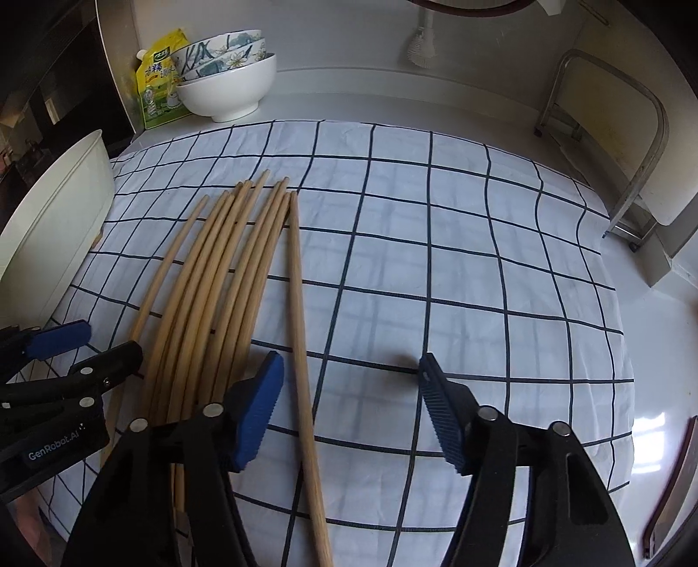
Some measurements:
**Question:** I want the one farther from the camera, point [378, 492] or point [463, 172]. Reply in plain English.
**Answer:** Point [463, 172], by depth.

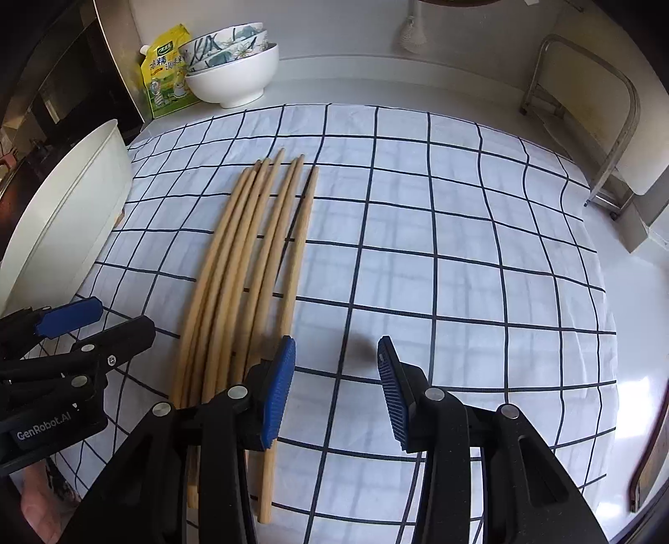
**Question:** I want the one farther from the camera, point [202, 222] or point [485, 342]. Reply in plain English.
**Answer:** Point [202, 222], by depth.

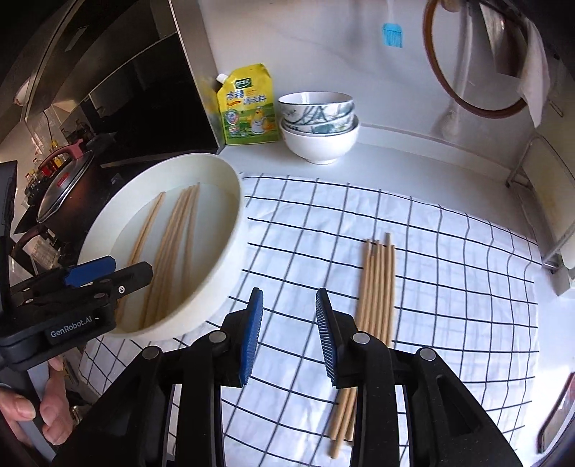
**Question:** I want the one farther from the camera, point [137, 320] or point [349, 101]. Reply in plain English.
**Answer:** Point [349, 101], by depth.

